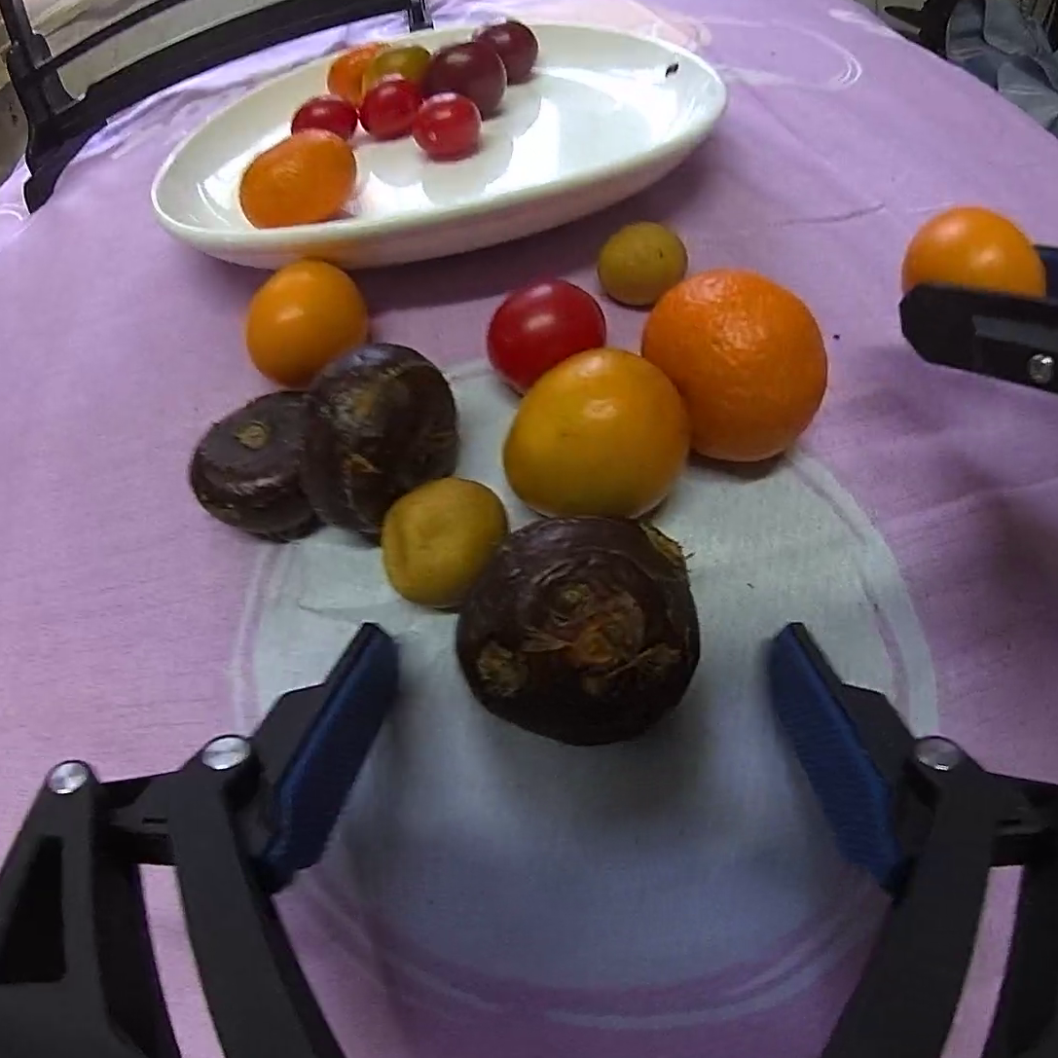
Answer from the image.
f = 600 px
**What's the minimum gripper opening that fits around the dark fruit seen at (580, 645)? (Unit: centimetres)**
4.3

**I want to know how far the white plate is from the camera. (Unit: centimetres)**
24.8

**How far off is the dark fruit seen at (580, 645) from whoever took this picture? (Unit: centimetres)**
9.7

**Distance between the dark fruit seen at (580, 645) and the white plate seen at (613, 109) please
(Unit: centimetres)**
25.5

